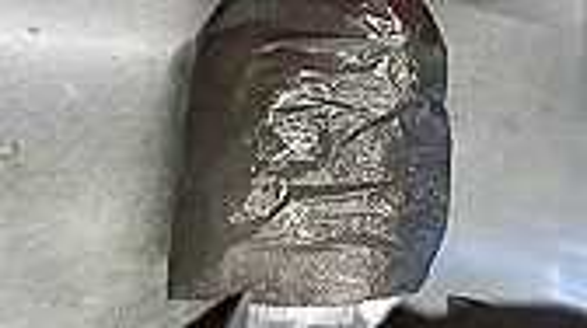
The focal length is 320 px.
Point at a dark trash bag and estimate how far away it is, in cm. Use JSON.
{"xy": [309, 221], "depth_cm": 26.1}
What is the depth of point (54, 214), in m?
0.308
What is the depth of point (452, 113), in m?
0.678
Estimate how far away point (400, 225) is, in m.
0.295
